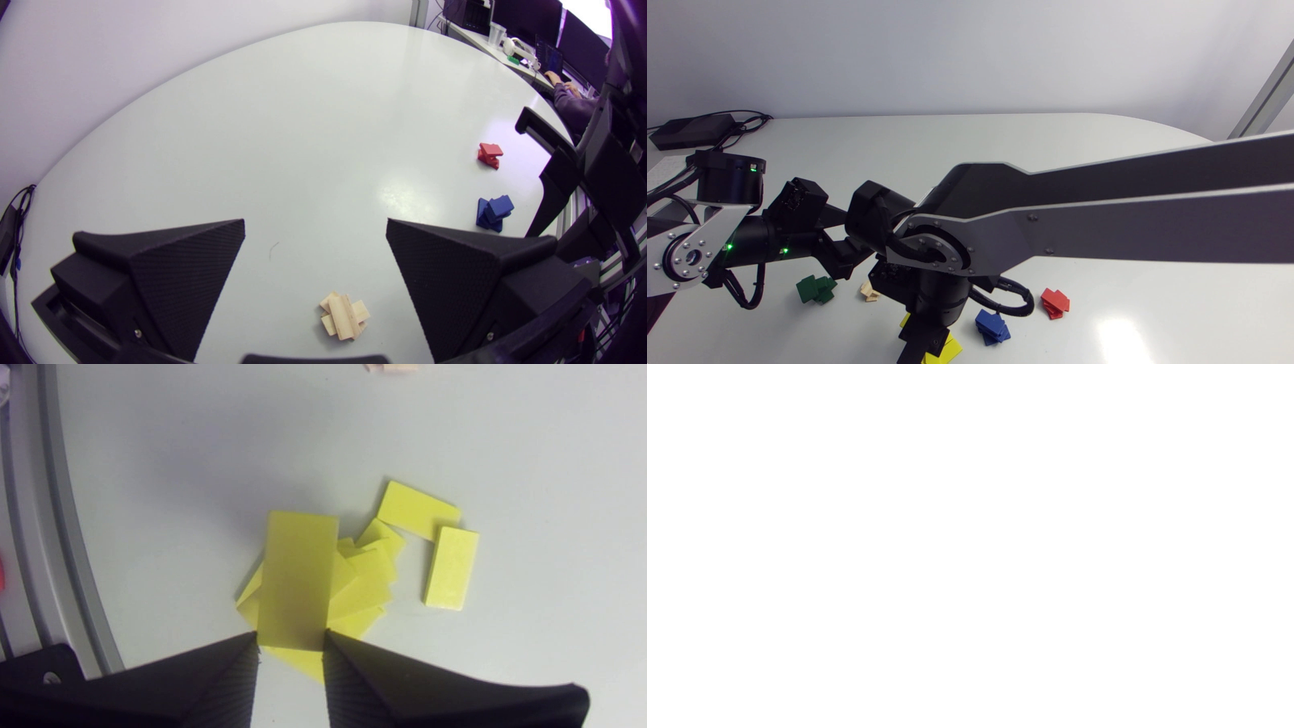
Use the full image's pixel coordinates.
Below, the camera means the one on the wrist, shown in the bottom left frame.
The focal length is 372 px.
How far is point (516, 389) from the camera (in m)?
0.18
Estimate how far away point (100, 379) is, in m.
0.20
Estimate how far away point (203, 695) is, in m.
0.07
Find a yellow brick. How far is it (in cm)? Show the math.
Pixel: (297, 578)
Opposite edges: (288, 648), (304, 514)
Size in pixels = sqrt((304 - 288)^2 + (648 - 514)^2) = 135 px
True size ≈ 4.8 cm
Depth = focal length * true size / size in pixels = 372 * 4.8 / 135 = 13.2 cm
